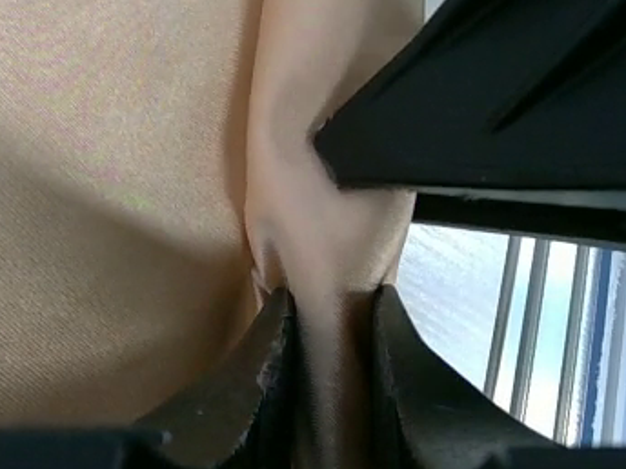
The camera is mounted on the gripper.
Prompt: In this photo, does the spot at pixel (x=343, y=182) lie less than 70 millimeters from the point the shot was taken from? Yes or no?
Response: no

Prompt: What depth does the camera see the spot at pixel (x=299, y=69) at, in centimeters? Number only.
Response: 15.4

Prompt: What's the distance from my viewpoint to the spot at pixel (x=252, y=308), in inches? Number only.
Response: 6.0

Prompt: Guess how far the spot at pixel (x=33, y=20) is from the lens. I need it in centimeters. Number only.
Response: 12.2

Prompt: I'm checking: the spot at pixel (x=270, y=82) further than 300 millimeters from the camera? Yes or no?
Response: no

